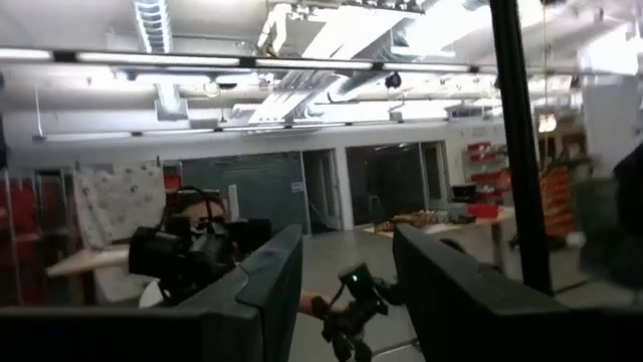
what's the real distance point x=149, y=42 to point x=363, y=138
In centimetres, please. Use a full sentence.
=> Going straight from point x=149, y=42 to point x=363, y=138 covers 358.3 centimetres.
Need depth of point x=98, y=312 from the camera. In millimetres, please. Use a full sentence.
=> The range from the camera to point x=98, y=312 is 33 millimetres.
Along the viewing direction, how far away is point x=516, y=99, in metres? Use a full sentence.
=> Measured from the camera, point x=516, y=99 is 0.558 metres away.
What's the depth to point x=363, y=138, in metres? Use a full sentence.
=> Measured from the camera, point x=363, y=138 is 5.590 metres away.
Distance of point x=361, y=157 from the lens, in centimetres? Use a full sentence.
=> The estimated depth of point x=361, y=157 from the camera is 559.6 centimetres.
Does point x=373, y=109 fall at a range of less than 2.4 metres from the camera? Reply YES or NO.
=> NO
